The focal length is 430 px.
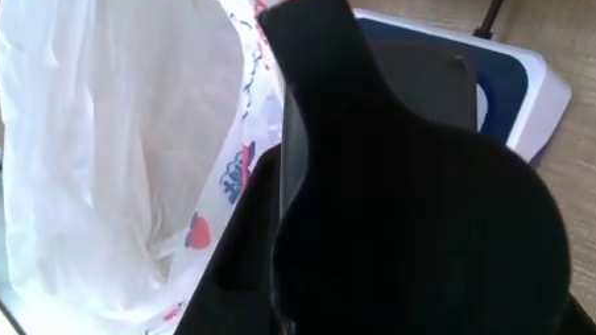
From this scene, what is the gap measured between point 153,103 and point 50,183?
105 millimetres

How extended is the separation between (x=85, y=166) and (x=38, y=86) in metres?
0.067

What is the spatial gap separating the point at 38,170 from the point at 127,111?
0.084m

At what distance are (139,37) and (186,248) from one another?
17.9cm

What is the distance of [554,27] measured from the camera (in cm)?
20.6

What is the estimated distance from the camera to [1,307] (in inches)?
87.22

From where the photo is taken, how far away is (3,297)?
2179 millimetres

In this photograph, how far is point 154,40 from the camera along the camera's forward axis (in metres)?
0.373

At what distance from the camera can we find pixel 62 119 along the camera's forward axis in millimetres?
341

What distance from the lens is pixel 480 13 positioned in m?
0.227

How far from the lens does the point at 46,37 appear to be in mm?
326

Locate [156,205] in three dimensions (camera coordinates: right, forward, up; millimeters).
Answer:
(-122, 381, -33)

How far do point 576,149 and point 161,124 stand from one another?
0.312 metres

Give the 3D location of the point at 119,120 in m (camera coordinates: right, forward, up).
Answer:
(-0.151, 0.375, 0.040)

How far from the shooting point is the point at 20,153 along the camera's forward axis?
324mm

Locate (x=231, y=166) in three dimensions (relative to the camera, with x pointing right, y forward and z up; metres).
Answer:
(-0.050, 0.332, 0.000)

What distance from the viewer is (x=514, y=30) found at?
0.216 metres

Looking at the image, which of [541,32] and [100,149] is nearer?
[541,32]

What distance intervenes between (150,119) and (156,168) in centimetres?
4.3

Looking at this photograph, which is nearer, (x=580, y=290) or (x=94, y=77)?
(x=580, y=290)

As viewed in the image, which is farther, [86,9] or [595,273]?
[86,9]
